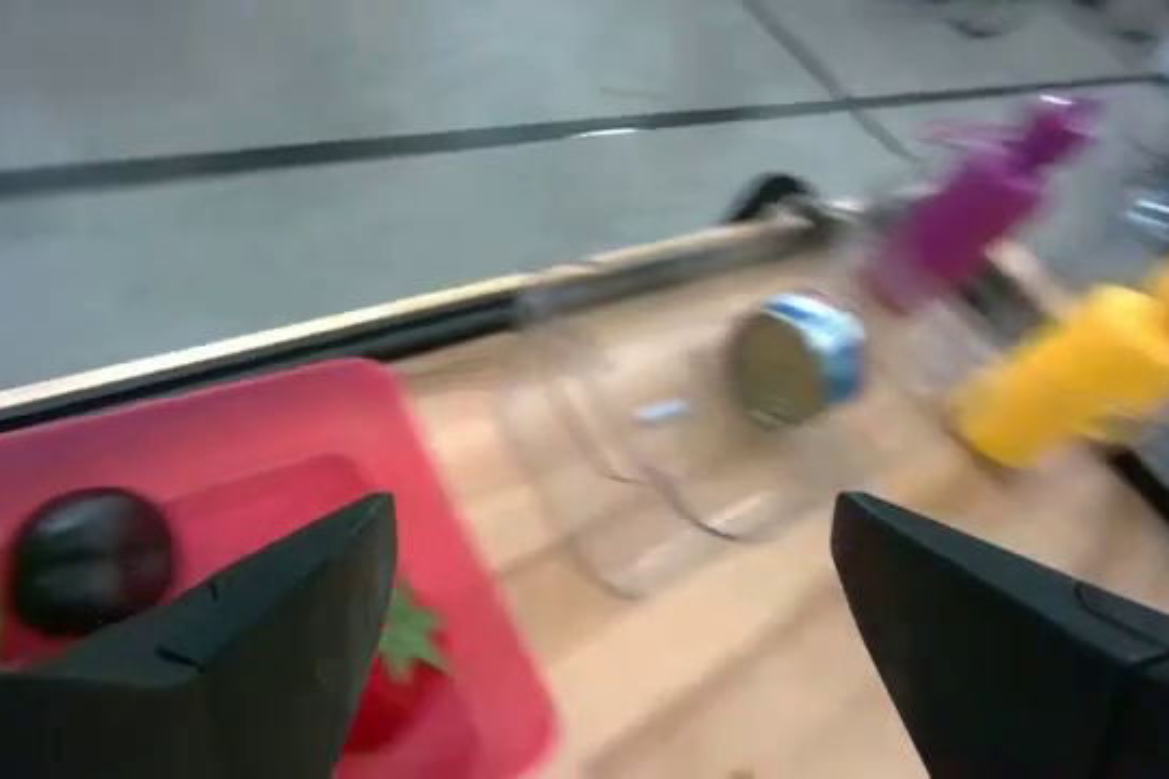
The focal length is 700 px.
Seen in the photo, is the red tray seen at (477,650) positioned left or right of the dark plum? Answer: right
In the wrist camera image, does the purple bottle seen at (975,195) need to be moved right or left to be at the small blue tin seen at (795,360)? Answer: left
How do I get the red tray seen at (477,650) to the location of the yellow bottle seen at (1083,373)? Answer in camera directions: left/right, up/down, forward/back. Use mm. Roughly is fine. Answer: 381 mm right, 121 mm up, 166 mm forward
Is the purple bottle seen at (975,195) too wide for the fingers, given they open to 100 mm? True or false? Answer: false
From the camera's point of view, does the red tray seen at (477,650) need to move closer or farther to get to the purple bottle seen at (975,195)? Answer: farther
